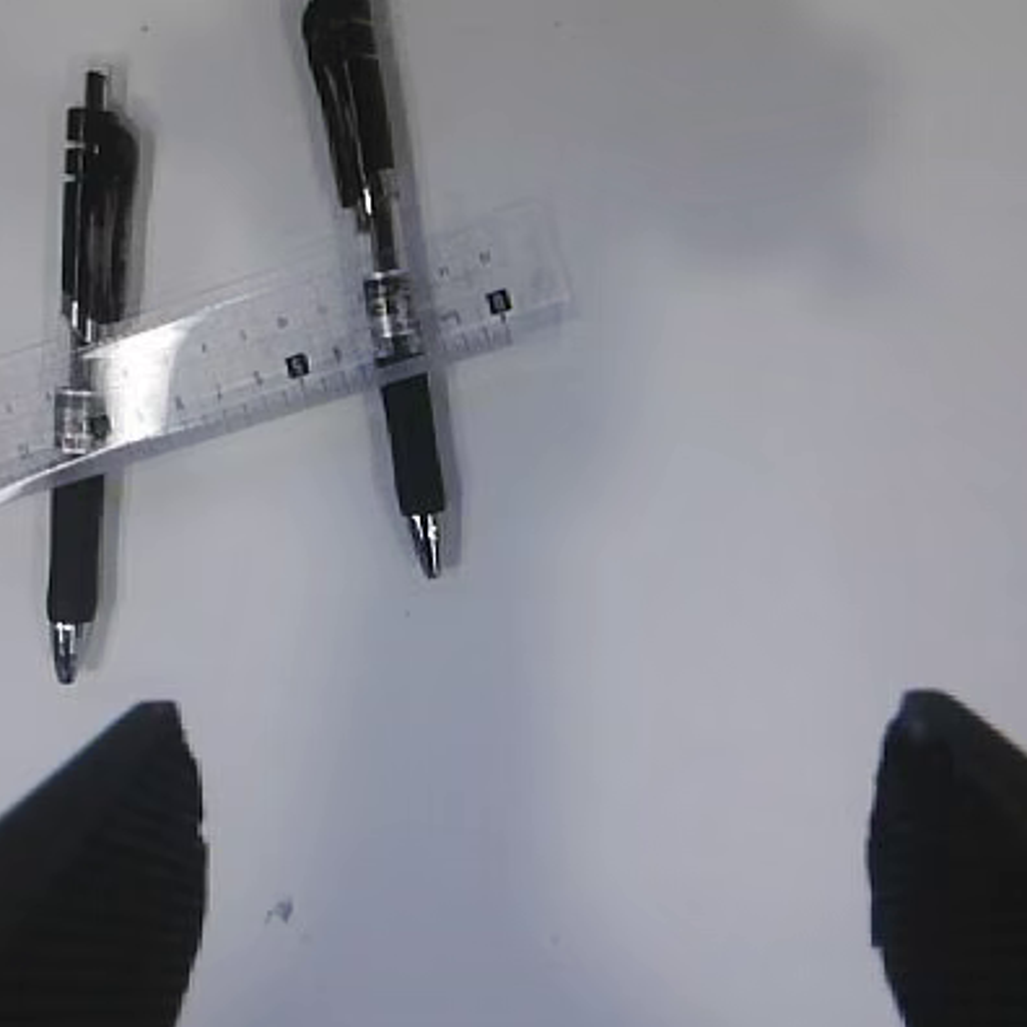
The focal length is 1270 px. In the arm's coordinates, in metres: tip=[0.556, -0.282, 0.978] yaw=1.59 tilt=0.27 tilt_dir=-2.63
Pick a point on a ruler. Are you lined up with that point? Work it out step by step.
Ruler: at (271, 346)
Spot straight below the gripper: (611, 428)
Error right in the image ≈ -0.080 m
Error up in the image ≈ 0.019 m
Image right, in the arm's axes = (cos(yaw), sin(yaw)) = (cos(1.59), sin(1.59)) = (-0.019, 1.000)
Image up, in the arm's axes = (-sin(yaw), cos(yaw)) = (-1.000, -0.019)
Move = error right · image right + error up · image up = -0.080 · (-0.019, 1.000) + 0.019 · (-1.000, -0.019) = (-0.017, -0.080) m
Target = tip + move = (0.556, -0.282) + (-0.017, -0.080) = (0.539, -0.362) m
Length of the move = √((-0.017)² + (-0.080)²) = 0.082 m
Lined up (within 0.02 m)? 0.082 ≥ 0.02, so no
